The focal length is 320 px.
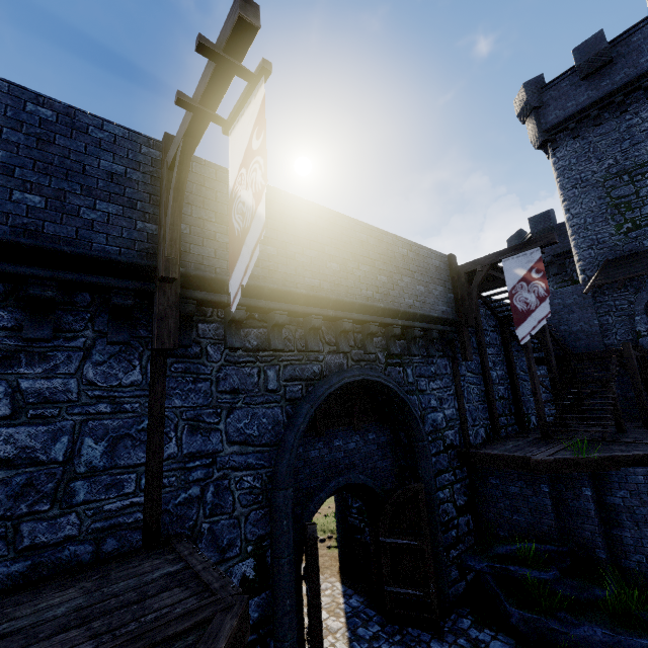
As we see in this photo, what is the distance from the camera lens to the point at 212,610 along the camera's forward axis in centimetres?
335

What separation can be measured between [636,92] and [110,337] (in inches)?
984

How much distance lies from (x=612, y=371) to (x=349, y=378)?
1135 cm

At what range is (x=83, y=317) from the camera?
17.0 feet

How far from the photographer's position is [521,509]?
973 cm

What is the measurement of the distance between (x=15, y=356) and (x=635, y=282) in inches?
887

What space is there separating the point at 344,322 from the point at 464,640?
325 inches

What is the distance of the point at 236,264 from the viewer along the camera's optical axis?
4.17 m

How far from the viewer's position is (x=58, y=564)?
14.5ft

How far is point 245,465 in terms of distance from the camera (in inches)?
249

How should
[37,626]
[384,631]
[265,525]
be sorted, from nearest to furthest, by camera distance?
[37,626], [265,525], [384,631]

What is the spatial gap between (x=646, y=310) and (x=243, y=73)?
20.6 metres

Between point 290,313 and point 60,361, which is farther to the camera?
point 290,313

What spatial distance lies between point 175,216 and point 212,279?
1.32 m

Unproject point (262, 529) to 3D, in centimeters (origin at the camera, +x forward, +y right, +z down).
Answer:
(628, -119, 397)

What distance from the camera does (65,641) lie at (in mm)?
3062

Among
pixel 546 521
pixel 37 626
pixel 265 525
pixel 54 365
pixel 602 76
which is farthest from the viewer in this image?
pixel 602 76

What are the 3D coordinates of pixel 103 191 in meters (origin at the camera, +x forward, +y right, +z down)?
(5.28, -3.59, -2.15)

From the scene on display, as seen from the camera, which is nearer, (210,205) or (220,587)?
(220,587)

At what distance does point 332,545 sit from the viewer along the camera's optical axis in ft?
44.3

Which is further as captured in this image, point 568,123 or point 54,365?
point 568,123

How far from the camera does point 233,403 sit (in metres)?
6.44

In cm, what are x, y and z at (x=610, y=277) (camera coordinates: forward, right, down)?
(1592, 1406, -226)
